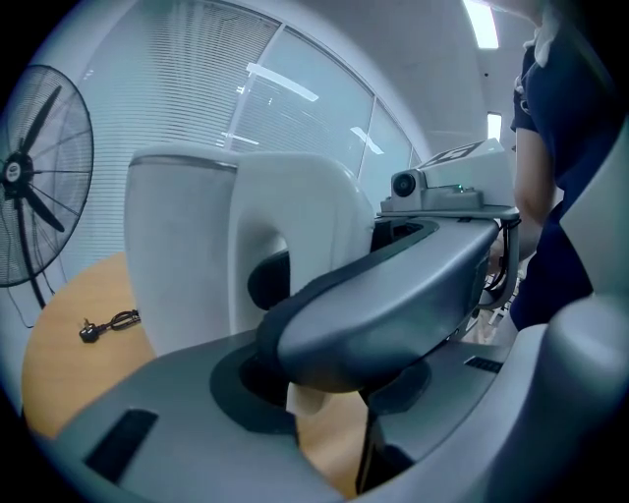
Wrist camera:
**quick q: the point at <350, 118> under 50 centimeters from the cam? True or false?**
false

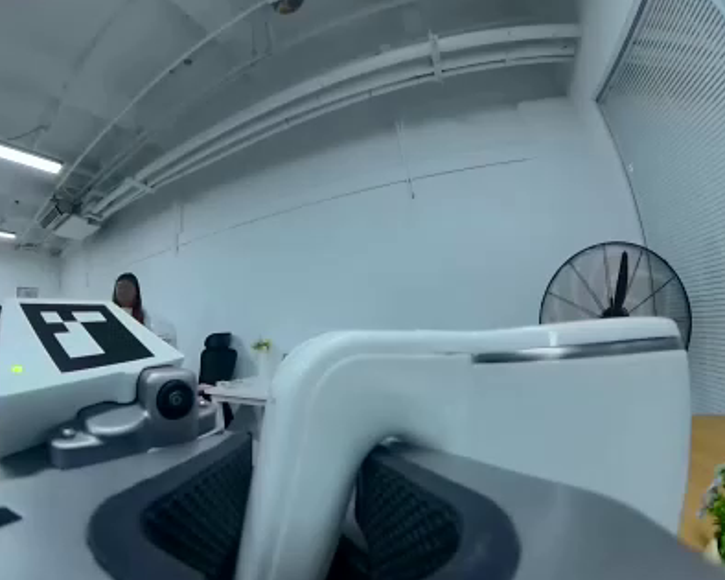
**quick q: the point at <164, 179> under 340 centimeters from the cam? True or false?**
true

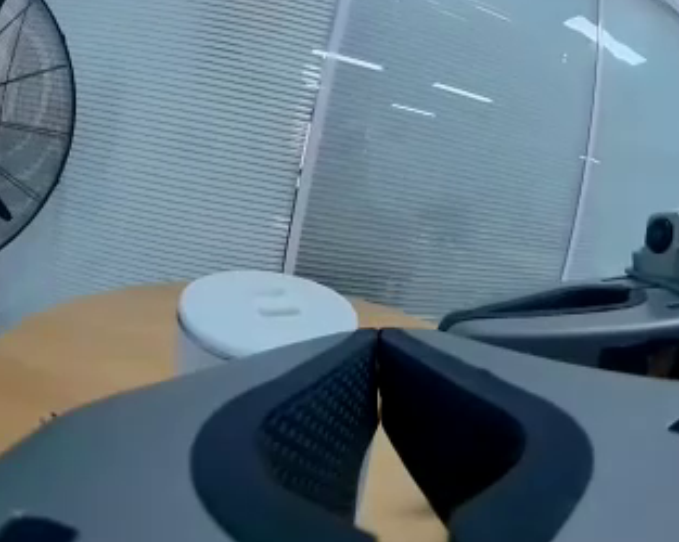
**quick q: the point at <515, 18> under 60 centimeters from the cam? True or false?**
false

